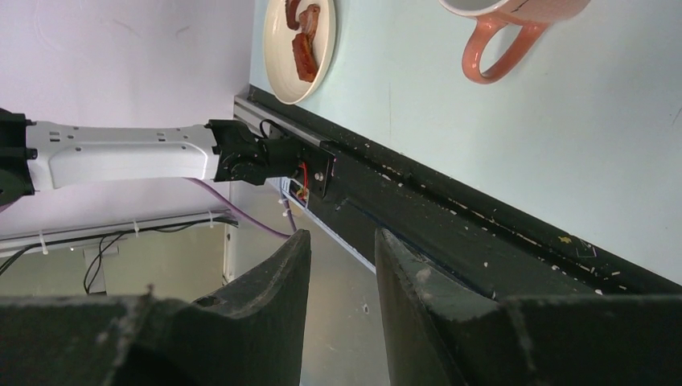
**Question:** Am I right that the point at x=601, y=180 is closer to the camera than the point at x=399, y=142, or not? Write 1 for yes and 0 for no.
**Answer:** 1

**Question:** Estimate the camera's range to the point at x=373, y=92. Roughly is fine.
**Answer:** roughly 427 millimetres

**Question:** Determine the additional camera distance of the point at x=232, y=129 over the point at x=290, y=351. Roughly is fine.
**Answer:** roughly 405 millimetres

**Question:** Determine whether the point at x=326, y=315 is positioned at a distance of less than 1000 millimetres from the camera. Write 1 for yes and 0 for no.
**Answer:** 1

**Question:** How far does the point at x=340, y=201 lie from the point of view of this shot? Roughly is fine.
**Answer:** roughly 498 millimetres

